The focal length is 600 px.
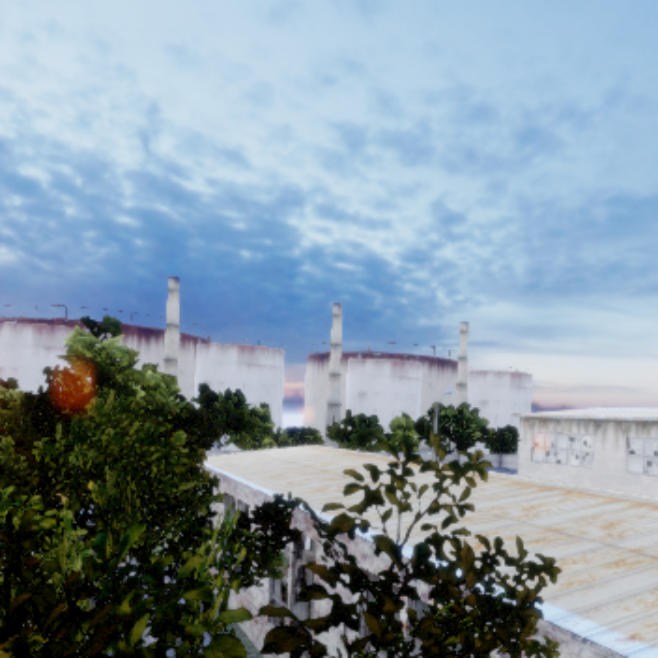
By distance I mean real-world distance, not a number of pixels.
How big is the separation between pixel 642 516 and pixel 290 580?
923cm

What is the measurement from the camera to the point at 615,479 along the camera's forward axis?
3175 cm

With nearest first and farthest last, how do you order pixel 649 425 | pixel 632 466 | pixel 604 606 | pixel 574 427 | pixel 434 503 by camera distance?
pixel 434 503 < pixel 604 606 < pixel 649 425 < pixel 574 427 < pixel 632 466

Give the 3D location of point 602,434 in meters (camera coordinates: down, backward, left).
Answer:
(6.32, -33.19, -16.31)

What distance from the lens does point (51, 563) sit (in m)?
2.51

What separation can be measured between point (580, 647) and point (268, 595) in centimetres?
1274

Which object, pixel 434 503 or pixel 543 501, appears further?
pixel 543 501

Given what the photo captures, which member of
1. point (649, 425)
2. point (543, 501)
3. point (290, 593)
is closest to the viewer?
point (543, 501)

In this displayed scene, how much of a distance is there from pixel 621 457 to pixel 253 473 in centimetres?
2177

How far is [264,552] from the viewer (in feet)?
40.7

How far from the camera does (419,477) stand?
18145 millimetres

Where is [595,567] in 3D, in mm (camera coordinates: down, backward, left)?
(3608, -8156, -4031)

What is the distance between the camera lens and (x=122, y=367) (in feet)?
104

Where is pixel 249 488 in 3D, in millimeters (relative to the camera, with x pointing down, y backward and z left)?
(5516, -20080, 2602)

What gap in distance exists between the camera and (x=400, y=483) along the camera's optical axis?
153 inches

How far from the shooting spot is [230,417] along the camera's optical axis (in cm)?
5845

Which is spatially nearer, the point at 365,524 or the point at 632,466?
the point at 365,524

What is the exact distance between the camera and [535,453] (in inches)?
1586

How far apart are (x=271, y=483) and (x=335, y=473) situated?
232 centimetres

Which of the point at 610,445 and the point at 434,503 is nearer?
the point at 434,503

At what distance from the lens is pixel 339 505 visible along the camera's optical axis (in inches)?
154

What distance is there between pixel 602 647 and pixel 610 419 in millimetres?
30138

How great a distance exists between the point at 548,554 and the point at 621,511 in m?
3.54
